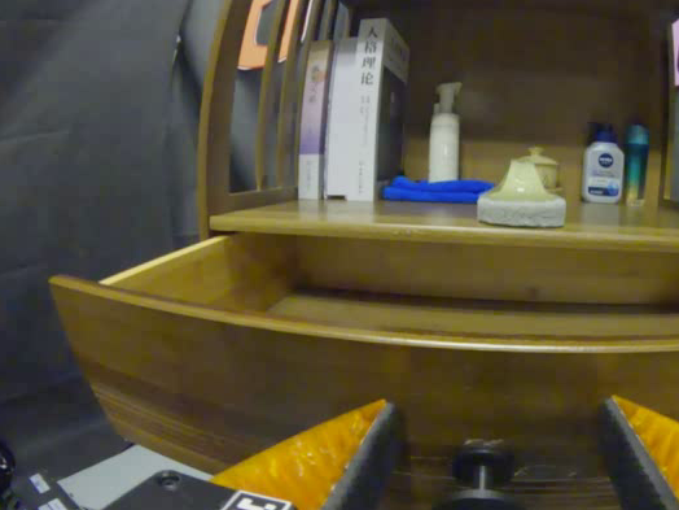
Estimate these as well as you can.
- Need depth of the point at (214,283) from the camera. Give it in mm. A rough figure will do.
- ~345 mm
- Need depth of the pale lidded dish located at (521,195) from the camera. Give it in mm. A rough figure will do.
- ~304 mm
- Need depth of the countertop located at (390,222) from the camera. Give it in mm. A rough figure will do.
- ~338 mm
- Need depth of the point at (292,156) from the camera. Give it in mm. A rough figure will do.
- ~535 mm
- Need depth of the point at (301,402) from the camera. Give it in mm. A rough figure will do.
- ~161 mm
- Need depth of the point at (577,357) from the camera. Give it in mm. A rough figure will do.
- ~119 mm
- From the camera, how far is the point at (307,382), in mm? A rough figure will do.
- ~158 mm
- The point at (149,221) or the point at (438,417): which one is nearer the camera?
- the point at (438,417)
